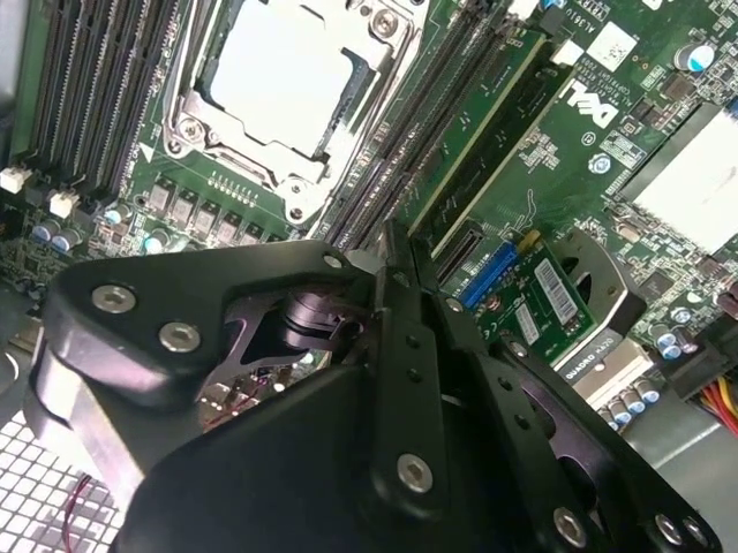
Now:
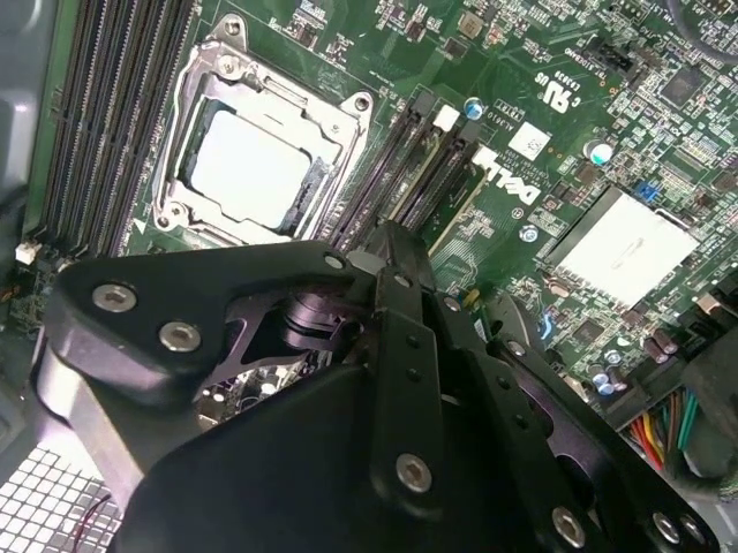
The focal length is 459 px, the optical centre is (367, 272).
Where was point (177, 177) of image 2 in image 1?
[193, 88]
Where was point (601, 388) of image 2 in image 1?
[666, 351]
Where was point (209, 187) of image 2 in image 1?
[230, 101]
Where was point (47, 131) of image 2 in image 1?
[39, 30]
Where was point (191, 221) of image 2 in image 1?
[208, 145]
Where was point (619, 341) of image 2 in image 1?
[690, 297]
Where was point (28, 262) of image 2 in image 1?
[14, 190]
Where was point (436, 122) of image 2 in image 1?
[512, 10]
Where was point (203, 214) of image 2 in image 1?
[223, 135]
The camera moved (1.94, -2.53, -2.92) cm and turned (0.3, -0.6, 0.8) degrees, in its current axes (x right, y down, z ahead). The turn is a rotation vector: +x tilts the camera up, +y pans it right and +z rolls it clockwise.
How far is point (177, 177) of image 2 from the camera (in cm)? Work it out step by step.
Match in image 1: (193, 88)
Lens distortion: small
Without the rotation = (193, 88) rotated by (-0.3, 0.6, -0.8) degrees = (196, 94)
Shift in y = 94 - 177 = -83 px
Pixels from centre = 94 - 272 = -178 px
Depth = (focal length × move down - pixels from centre × move ahead) / shift = (459 × (-2.53) - (-178) × (-2.92)) / (-83) = (-1161.27 - 519.76) / (-83) = -1681.03 / (-83) = 20.3 cm
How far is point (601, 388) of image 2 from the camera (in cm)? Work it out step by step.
Match in image 1: (666, 351)
Lens distortion: small
Without the rotation = (666, 351) rotated by (-0.3, 0.6, -0.8) degrees = (674, 350)
Shift in x = 674 - 601 = 73 px
Pixels from centre = 674 - 367 = 307 px
Depth = (focal length × move right - pixels from centre × move ahead) / shift = (459 × 1.94 - 307 × (-2.92)) / 73 = (890.46 - (-896.44)) / 73 = 1786.9 / 73 = 24.5 cm
